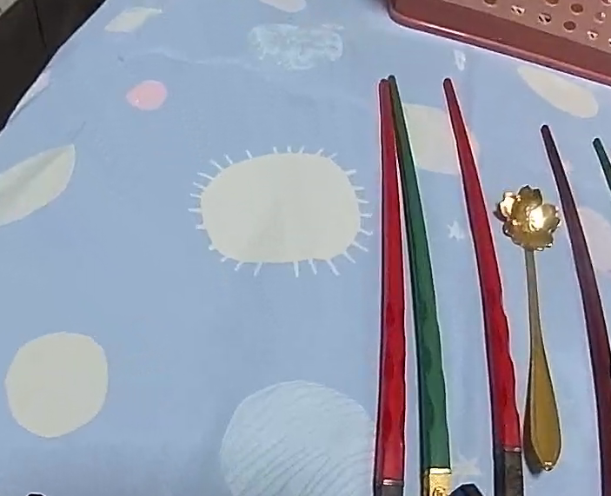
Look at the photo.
Query: Tell me the distance from the viewpoint to the point at (464, 254).
1: 8 in
2: 13 in
3: 23 in
Result: 1
Query: What's the range from the camera to the gold flower-bowl metal spoon located at (539, 338)?
1: 7 in
2: 3 in
3: 5 in
Result: 1
Query: How far does the camera sit from the point at (292, 177)?
1: 8 in
2: 4 in
Result: 1
Query: is the point at (408, 14) behind the point at (82, 333) depth-wise
1: No
2: Yes
Result: 2
Query: Judging by depth only, is the point at (552, 258) nearer to the viewer than the point at (442, 457)?
1: No
2: Yes
Result: 1
Query: Compute the depth of the point at (442, 416) in camera coordinates.
1: 10 in
2: 4 in
3: 6 in
Result: 3
